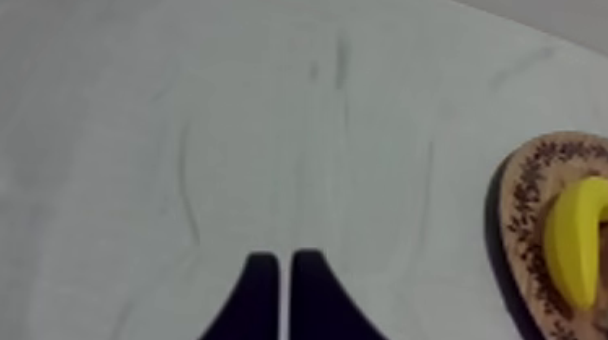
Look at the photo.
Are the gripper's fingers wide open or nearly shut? Nearly shut
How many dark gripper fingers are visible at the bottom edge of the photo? Two fingers
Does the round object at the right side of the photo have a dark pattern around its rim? Yes, its rim bears a dark pattern.
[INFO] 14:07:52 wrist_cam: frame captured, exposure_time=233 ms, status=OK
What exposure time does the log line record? 233 ms
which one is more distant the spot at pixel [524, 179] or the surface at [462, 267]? When the spot at pixel [524, 179] and the surface at [462, 267] are compared by camera distance, the farther is the spot at pixel [524, 179].
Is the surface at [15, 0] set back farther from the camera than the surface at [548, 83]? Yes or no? No.
